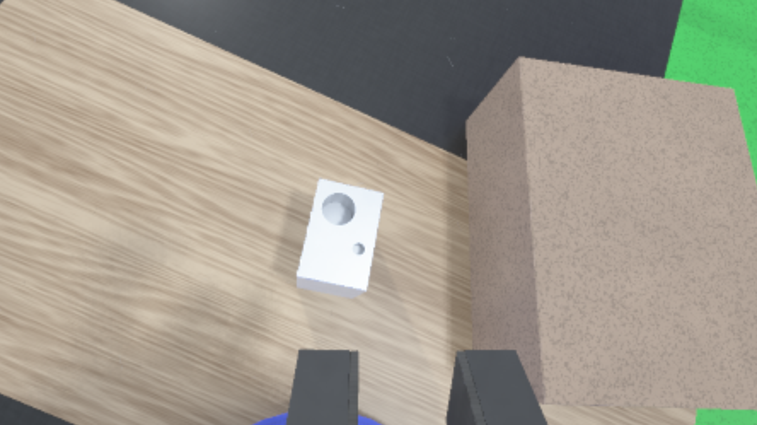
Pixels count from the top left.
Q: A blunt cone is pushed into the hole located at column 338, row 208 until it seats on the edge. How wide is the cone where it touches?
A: Approx. 2 cm.
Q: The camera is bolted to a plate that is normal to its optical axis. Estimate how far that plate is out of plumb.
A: Approx. 71 degrees.
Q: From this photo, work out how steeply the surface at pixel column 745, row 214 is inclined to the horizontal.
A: Approx. 0 degrees.
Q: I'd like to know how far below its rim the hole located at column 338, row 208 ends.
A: Approx. 2 cm.
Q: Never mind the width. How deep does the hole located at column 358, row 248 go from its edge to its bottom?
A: Approx. 1 cm.
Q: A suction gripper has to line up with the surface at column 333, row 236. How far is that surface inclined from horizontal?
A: Approx. 0 degrees.
